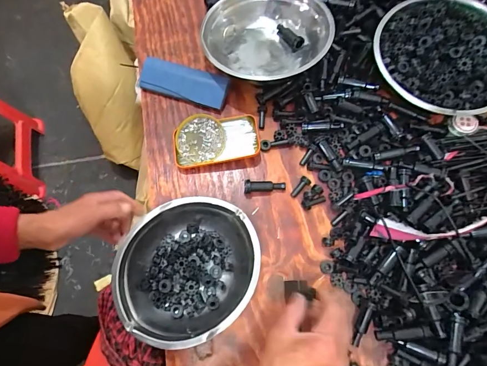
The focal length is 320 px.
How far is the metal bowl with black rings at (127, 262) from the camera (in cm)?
47.3
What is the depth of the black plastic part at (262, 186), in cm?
52.8
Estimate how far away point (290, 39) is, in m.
0.591
